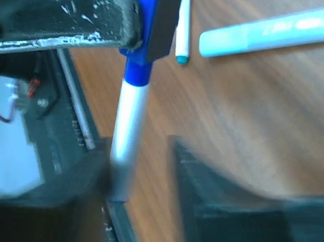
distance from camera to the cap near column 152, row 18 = 3 inches.
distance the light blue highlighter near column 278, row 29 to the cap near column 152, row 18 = 7 inches.
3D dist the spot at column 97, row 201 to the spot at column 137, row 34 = 2 inches.
